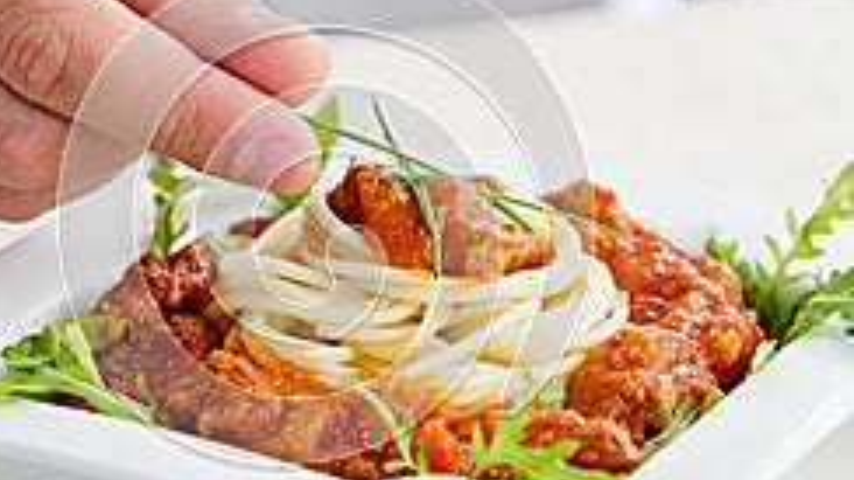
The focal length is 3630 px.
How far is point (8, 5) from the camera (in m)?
0.635
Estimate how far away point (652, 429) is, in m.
0.615
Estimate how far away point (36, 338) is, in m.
0.639
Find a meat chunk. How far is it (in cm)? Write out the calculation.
Pixel: (453, 222)
Opposite edges: (330, 194), (547, 257)
Size in the image = √((547 - 330)² + (257 - 194)²) = 226 px
True size ≈ 3.9 cm
Distance from the camera = focal length × true size / size in the image = 3630 × 3.9 / 226 = 62.6 cm
